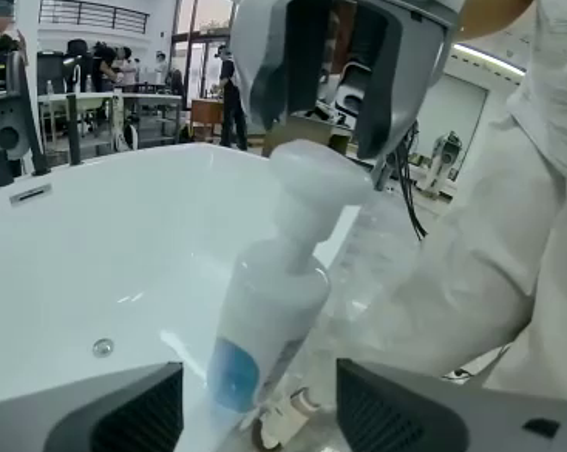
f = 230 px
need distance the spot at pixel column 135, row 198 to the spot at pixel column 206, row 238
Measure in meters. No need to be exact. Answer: ~0.36 m
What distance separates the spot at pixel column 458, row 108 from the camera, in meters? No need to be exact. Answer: Somewhere near 4.40 m.
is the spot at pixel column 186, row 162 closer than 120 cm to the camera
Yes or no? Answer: Yes.
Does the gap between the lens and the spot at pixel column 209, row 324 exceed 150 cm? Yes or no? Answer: No.
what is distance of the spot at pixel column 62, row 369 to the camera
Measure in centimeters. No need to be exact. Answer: Maybe 41 cm.
